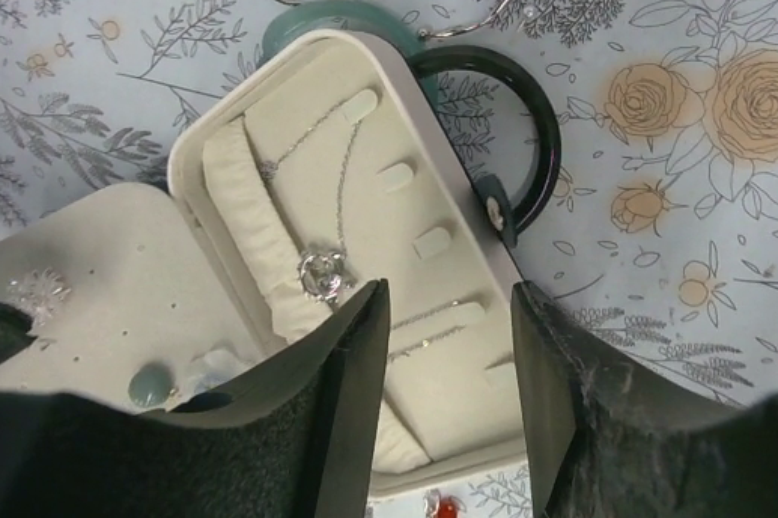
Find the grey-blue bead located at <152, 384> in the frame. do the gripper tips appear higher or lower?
Higher.

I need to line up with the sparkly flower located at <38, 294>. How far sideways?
Left: 15.4 centimeters.

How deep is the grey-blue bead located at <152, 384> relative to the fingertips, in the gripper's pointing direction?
Around 1.2 centimeters.

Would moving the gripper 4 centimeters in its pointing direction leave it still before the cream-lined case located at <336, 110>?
Yes.

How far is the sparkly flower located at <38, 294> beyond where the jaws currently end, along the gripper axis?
Around 3.5 centimeters.

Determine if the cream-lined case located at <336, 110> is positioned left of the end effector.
Yes.

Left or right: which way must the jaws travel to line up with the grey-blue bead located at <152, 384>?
Left.

